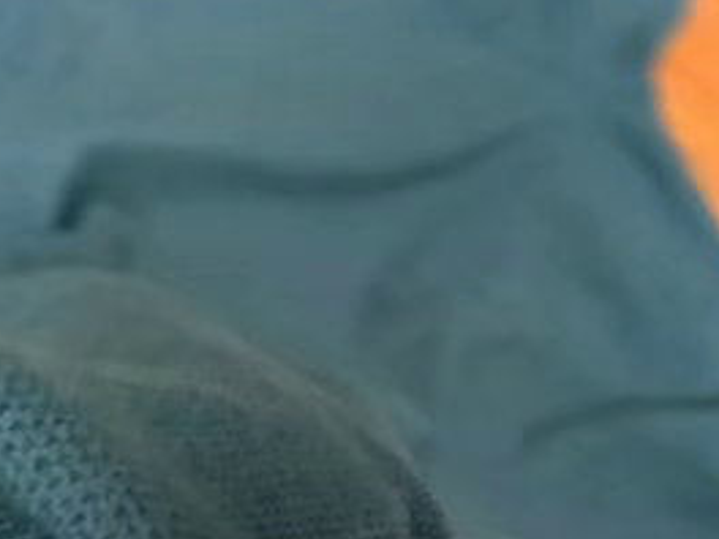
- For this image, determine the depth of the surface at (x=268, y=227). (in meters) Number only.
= 0.389
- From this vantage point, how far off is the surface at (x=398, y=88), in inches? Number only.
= 16.8
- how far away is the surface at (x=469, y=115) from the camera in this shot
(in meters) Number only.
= 0.444
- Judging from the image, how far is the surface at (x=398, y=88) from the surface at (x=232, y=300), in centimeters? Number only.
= 13.3
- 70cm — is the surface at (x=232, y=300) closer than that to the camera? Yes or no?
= Yes.
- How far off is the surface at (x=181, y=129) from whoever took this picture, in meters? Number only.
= 0.369
